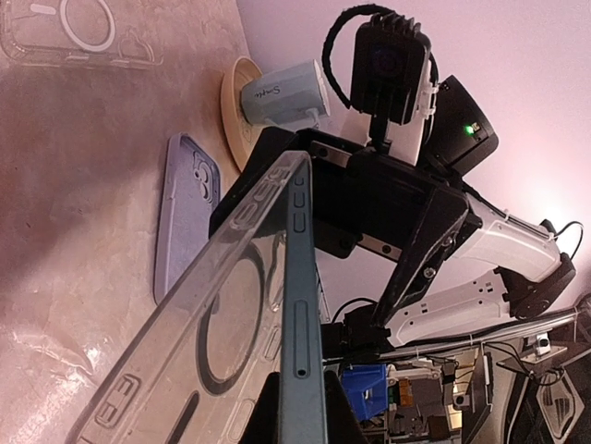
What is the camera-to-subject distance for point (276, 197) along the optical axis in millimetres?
117

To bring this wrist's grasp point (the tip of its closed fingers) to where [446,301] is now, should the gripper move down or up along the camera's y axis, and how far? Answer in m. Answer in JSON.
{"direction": "down", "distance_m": 0.066}

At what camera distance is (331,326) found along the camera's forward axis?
53.6cm

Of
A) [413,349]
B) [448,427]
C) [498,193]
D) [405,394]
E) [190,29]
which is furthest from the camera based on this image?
[405,394]

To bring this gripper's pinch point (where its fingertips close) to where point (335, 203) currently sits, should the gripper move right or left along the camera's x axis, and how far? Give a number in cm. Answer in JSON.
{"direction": "right", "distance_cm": 2.2}

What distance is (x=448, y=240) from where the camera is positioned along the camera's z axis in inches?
5.85

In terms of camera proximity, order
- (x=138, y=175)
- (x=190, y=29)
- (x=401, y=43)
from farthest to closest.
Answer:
(x=190, y=29) > (x=138, y=175) > (x=401, y=43)

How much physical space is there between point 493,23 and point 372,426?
3987 mm

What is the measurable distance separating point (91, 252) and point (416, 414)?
412.5 centimetres

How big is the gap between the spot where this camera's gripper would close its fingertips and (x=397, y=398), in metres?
4.21

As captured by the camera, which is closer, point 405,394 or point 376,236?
point 376,236

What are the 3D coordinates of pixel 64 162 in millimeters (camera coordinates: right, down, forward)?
(-130, -34, 148)

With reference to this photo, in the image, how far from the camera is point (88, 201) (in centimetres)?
16.4

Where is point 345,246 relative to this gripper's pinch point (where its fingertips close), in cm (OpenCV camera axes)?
(2.9, -3.6, 10.2)

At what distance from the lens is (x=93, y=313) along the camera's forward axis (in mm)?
154

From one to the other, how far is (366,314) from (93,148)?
454mm

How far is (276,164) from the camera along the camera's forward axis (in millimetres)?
138

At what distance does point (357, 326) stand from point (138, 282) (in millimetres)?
385

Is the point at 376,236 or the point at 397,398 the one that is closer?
the point at 376,236

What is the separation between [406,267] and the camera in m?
0.14

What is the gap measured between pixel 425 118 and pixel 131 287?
0.21 meters

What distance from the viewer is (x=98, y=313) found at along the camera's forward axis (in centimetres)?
15.7

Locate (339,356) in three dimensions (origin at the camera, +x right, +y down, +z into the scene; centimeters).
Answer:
(7.0, 21.9, 50.3)

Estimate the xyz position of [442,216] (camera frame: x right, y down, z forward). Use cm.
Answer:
(7.3, -0.3, 15.1)

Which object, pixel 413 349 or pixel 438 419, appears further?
pixel 438 419

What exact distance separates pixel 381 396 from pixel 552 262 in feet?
2.28

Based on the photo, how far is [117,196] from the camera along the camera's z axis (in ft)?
0.62
